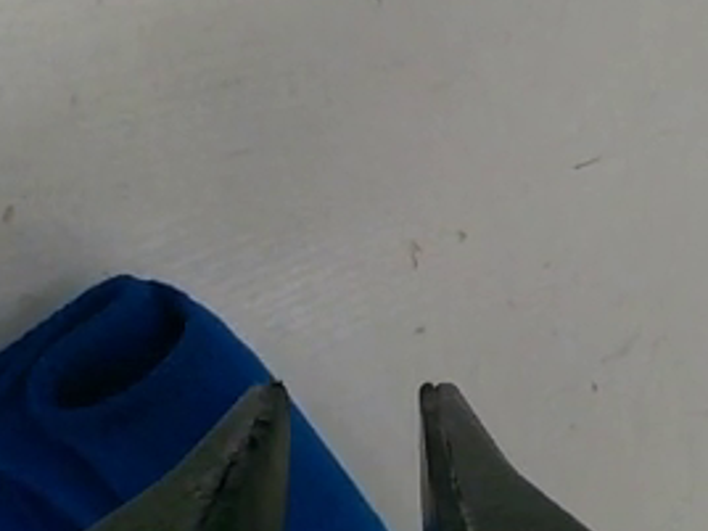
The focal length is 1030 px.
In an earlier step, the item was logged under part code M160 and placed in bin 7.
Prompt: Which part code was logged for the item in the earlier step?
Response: Part code M160.

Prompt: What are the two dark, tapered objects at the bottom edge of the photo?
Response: They are the fingers of a gripper.

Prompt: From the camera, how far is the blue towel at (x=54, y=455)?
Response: 0.206 m.

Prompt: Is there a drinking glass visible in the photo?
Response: No, there is no drinking glass visible in the photo.

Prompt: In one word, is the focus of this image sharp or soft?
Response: Soft.

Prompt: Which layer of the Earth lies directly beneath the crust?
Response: The mantle.

